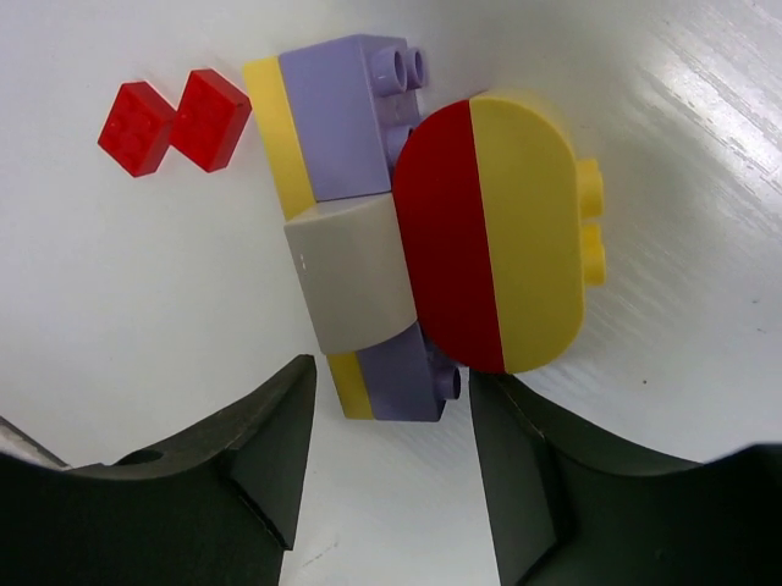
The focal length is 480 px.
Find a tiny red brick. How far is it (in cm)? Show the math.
Pixel: (213, 112)
Opposite edges: (192, 159), (225, 80)
Size in the image = sqrt((225 - 192)^2 + (159 - 80)^2) = 86 px
Physical size: about 2.5 cm
Depth = focal length * physical size / size in the image = 480 * 2.5 / 86 = 14.0 cm
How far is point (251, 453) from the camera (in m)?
0.084
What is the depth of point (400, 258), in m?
0.109
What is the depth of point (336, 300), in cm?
10.9
